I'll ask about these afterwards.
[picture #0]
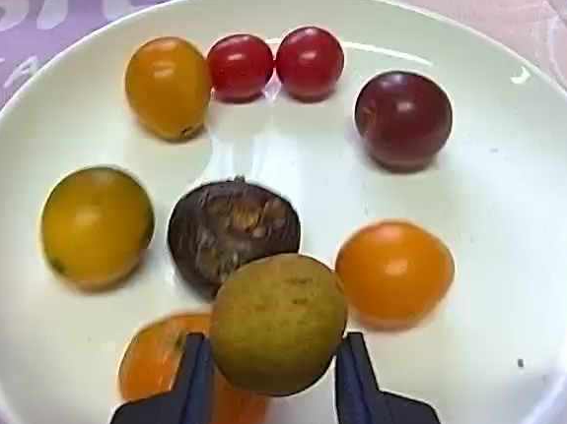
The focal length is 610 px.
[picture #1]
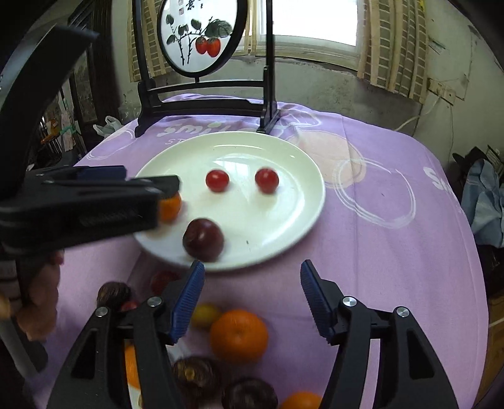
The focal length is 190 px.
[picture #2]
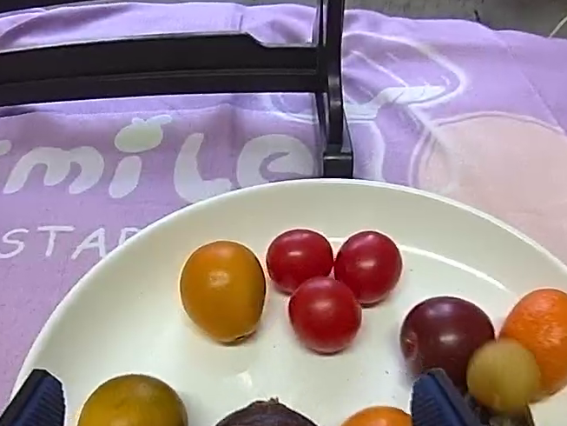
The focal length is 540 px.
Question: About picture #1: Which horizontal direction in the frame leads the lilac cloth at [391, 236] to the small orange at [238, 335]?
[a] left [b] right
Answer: [a] left

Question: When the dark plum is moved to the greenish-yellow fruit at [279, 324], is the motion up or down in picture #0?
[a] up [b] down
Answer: [b] down

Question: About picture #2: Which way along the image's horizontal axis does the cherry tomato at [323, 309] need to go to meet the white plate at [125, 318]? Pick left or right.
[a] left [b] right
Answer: [a] left

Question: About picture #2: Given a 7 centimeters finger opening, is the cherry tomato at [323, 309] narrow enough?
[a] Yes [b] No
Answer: [a] Yes

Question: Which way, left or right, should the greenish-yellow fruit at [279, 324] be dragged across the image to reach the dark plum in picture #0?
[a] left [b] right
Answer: [b] right

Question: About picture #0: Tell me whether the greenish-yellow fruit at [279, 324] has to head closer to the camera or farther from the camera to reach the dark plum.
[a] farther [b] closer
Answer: [a] farther

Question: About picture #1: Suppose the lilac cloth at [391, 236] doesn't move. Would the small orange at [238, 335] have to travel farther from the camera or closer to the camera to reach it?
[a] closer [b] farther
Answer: [b] farther

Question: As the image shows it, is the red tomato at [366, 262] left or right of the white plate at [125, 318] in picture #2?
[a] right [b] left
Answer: [a] right

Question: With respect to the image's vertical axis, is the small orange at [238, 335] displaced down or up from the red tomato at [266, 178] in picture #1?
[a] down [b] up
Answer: [a] down

